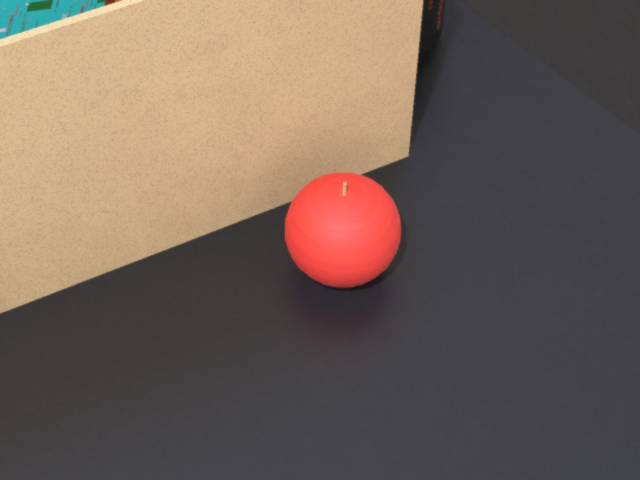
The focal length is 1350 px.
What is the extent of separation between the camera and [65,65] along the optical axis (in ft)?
2.536

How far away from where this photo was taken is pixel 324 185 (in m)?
0.882

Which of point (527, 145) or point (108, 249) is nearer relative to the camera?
point (108, 249)

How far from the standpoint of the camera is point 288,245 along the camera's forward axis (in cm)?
89.3

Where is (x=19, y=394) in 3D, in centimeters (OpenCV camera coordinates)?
(-19.0, 9.8, 85.7)

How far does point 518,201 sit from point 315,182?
0.165 metres

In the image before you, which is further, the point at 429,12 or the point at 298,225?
the point at 429,12

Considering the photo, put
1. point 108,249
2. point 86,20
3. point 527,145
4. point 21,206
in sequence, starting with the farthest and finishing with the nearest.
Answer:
point 527,145 > point 108,249 > point 21,206 > point 86,20

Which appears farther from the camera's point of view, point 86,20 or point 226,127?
point 226,127

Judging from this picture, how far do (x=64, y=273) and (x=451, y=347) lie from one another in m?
0.261

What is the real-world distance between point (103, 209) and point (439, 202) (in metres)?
0.243

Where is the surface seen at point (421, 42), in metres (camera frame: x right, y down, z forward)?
(0.079, -0.153, 1.049)

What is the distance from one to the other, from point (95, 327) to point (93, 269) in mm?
43

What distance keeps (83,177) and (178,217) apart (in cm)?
9.2

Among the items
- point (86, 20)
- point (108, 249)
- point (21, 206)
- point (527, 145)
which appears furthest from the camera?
point (527, 145)

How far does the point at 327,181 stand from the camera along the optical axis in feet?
2.903

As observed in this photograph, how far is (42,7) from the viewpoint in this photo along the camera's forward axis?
925mm

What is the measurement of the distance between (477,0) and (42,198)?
1393mm

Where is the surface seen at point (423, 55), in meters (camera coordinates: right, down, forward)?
(0.082, -0.145, 1.066)

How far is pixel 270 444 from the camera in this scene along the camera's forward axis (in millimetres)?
836

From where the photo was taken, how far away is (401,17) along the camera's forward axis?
2.900 ft

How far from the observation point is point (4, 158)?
0.801 metres

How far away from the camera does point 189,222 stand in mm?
927
